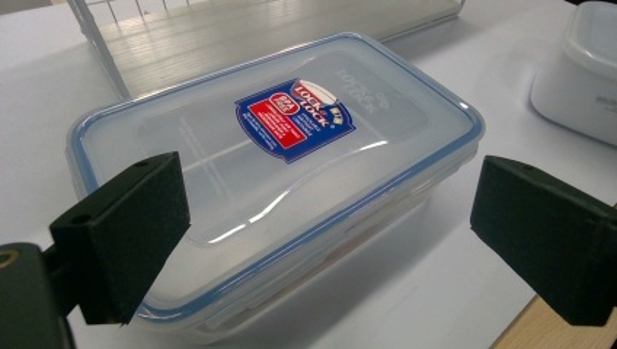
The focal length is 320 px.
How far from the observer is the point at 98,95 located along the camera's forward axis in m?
0.268

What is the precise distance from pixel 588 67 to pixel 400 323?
24.1cm

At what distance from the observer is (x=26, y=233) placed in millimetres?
190

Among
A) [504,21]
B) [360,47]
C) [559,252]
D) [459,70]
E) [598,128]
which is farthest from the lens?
[504,21]

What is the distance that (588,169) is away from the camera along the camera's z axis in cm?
25.3

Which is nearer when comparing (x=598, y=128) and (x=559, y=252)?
(x=559, y=252)

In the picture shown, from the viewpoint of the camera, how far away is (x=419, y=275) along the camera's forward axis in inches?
7.43

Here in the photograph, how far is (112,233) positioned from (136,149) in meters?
0.119

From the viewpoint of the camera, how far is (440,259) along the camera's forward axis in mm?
196

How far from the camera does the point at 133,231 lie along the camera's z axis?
0.231 feet

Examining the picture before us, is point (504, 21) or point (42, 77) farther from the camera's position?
point (504, 21)

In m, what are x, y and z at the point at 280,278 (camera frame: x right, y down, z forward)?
(-0.012, 0.044, 0.134)

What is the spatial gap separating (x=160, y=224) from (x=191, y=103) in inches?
4.85

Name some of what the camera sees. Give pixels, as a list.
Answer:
- lidded container (284, 160)

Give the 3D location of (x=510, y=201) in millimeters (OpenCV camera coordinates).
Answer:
(51, 7, 79)

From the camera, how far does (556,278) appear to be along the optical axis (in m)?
0.069

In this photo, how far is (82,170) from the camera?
0.152m

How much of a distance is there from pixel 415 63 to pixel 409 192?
8.61 inches
